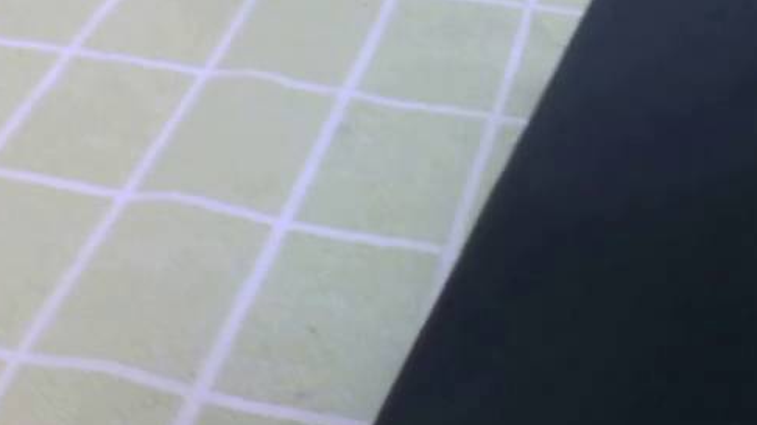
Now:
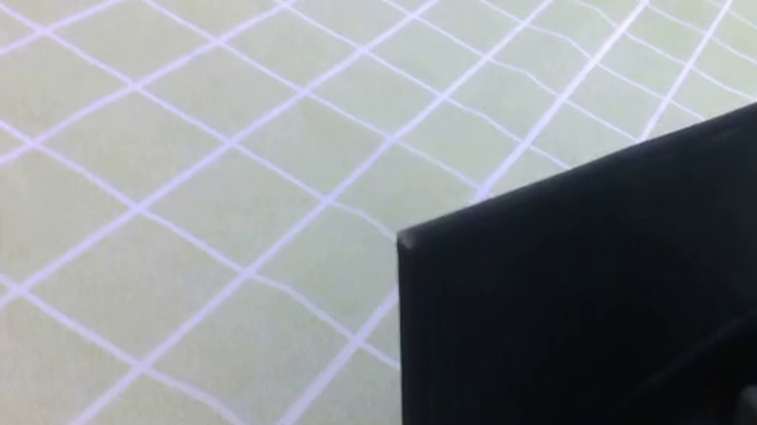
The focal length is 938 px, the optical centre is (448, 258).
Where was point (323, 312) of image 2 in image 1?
[232, 205]
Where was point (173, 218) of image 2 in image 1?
[18, 165]
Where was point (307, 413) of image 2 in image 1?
[241, 334]
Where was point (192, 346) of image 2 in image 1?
[74, 308]
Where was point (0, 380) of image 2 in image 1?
out of view
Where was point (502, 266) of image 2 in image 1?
moved
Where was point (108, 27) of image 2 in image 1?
out of view
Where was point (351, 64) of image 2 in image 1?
out of view
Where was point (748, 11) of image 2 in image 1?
out of view
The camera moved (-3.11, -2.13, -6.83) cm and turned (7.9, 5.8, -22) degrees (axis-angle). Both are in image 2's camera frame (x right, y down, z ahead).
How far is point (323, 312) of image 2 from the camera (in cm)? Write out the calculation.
In image 1: (232, 205)
Lens distortion: small
With the camera's turn undone = (232, 205) rotated by (-7.9, -5.8, 22) degrees = (145, 234)
Shift in x = 145 - 323 = -178 px
Pixels from centre = 145 - 448 = -303 px
Depth = (focal length * move right - pixels from centre * move ahead) / shift = (938 * (-3.11) - (-303) * (-6.83)) / (-178) = (-2917.18 - 2069.49) / (-178) = -4986.67 / (-178) = 28.0 cm
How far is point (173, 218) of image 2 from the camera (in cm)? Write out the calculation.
In image 1: (18, 165)
Lens distortion: small
With the camera's turn undone = (18, 165) rotated by (-7.9, -5.8, 22) degrees = (-47, 112)
Shift in x = -47 - 173 = -220 px
Pixels from centre = -47 - 448 = -495 px
Depth = (focal length * move right - pixels from centre * move ahead) / shift = (938 * (-3.11) - (-495) * (-6.83)) / (-220) = (-2917.18 - 3380.85) / (-220) = -6298.03 / (-220) = 28.6 cm
